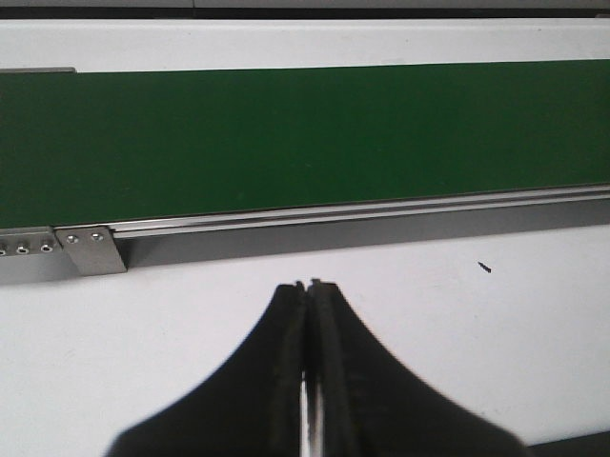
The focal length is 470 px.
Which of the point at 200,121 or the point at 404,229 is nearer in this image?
the point at 200,121

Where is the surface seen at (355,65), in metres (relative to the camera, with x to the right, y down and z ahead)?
(0.057, -0.164, 0.541)

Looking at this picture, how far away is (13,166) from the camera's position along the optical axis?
0.334 meters

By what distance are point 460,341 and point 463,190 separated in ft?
0.389

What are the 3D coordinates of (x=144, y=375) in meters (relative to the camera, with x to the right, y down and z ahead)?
(-0.114, 0.119, 0.331)

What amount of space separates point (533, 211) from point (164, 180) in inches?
13.39

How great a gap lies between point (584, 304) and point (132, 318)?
14.61 inches

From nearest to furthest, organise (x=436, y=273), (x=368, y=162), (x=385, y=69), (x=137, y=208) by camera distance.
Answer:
(x=137, y=208) → (x=368, y=162) → (x=436, y=273) → (x=385, y=69)

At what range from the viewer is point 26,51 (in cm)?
49.3

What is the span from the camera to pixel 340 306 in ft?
0.337

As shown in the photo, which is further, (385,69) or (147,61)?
(147,61)

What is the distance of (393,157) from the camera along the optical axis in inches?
14.83

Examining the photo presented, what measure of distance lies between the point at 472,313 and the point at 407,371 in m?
0.336

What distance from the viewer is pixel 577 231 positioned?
0.444 meters

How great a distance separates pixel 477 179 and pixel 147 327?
0.278 metres

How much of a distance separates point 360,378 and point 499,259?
0.380 metres

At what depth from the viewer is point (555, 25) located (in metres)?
0.630

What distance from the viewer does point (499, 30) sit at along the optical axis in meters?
0.608

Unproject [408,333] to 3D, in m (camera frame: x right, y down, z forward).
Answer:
(0.081, 0.100, 0.369)

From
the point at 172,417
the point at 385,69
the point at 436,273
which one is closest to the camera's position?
the point at 172,417

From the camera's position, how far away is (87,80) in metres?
0.386

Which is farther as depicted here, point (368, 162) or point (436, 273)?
point (436, 273)

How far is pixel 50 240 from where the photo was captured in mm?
313
